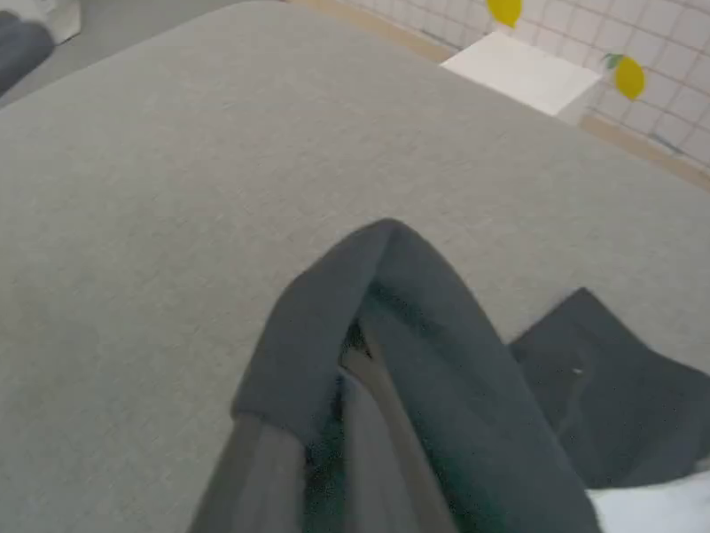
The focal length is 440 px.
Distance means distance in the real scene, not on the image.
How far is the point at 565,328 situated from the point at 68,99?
17.32 inches

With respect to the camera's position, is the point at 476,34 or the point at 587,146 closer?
the point at 587,146

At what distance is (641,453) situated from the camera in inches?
7.45

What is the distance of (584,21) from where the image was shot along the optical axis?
29.43 inches

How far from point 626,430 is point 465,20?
91.4 cm

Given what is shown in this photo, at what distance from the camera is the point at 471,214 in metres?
0.287

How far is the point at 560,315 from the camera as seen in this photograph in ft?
0.788

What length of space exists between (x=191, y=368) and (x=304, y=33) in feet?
1.222

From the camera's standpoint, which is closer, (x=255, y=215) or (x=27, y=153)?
(x=255, y=215)

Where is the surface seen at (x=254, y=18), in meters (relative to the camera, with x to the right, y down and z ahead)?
(-0.113, -0.283, 0.476)

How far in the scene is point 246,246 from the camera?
26.5cm

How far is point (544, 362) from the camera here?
0.221 metres

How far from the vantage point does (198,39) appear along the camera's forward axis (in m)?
0.441

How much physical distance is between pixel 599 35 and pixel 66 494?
35.98 inches

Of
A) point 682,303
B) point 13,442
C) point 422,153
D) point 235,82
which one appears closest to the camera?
point 13,442

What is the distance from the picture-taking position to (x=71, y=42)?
47.08 inches

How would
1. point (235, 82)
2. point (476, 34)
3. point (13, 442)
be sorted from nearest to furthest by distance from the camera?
1. point (13, 442)
2. point (235, 82)
3. point (476, 34)

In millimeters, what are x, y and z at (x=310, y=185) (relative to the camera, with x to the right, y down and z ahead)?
(-31, -55, 296)

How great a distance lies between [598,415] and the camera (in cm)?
20.5

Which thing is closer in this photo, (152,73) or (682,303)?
(682,303)

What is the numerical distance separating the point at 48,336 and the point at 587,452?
10.84 inches

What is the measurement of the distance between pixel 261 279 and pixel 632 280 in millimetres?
209

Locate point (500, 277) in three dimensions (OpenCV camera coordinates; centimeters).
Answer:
(8.1, 0.6, 25.8)
